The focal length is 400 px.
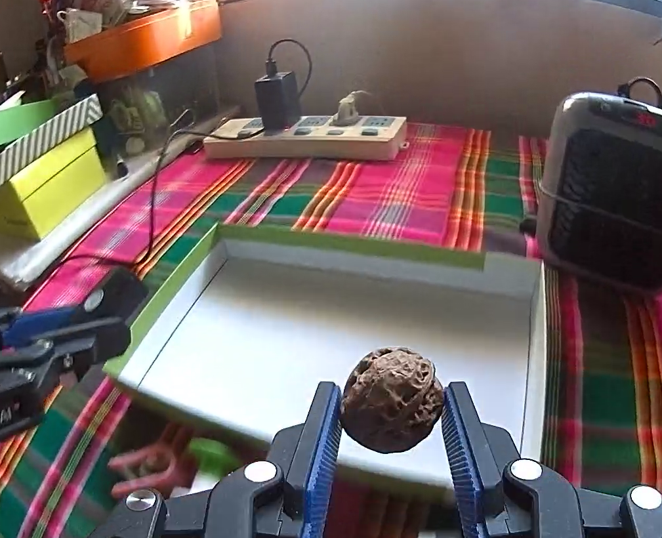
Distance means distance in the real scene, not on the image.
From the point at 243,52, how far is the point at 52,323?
0.597 metres

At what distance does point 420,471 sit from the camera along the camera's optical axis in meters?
0.177

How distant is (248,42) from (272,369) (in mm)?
580

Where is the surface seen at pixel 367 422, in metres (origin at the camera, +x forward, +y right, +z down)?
(0.098, 0.009, 0.039)

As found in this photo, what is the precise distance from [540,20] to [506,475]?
534 millimetres

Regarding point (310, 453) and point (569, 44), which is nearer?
point (310, 453)

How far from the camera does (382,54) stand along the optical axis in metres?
0.524

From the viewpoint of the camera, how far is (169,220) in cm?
39.7

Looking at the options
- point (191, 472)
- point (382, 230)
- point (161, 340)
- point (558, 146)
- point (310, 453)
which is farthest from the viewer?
point (382, 230)

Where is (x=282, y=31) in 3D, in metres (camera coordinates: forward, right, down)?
(0.565, -0.089, -0.377)

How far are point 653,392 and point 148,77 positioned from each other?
69.2cm

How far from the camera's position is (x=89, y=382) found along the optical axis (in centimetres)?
25.2

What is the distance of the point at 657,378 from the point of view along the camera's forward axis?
0.182 metres

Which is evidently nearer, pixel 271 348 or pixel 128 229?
pixel 271 348

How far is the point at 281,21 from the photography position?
55.4 cm

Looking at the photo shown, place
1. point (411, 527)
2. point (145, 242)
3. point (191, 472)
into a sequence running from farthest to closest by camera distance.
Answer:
point (145, 242)
point (191, 472)
point (411, 527)

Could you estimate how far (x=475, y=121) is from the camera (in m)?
0.516

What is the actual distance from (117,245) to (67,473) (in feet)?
0.793

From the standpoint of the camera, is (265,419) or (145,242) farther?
(145,242)

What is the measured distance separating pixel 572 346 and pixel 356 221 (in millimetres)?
199

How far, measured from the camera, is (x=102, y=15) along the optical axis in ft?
1.461

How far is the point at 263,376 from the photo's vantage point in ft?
0.772

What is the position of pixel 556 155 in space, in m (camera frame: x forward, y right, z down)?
(0.222, 0.141, -0.075)
